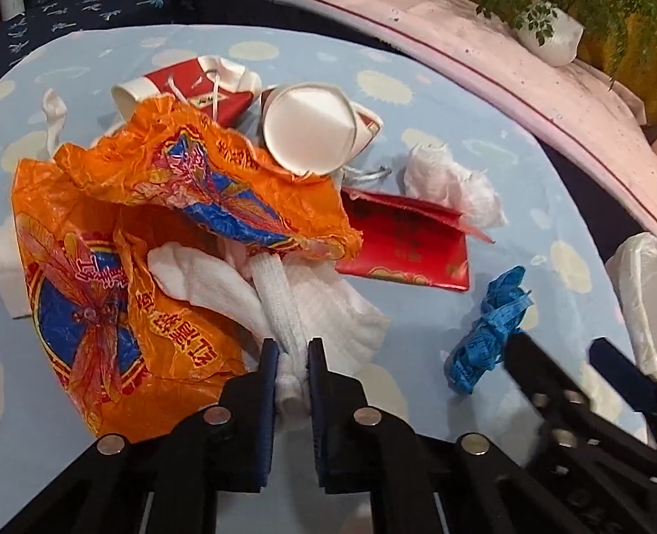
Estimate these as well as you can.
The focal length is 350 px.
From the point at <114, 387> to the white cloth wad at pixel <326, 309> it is 95mm.
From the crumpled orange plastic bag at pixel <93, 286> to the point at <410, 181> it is 193mm.
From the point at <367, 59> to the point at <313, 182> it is 265mm.
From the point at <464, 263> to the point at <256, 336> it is 138mm.
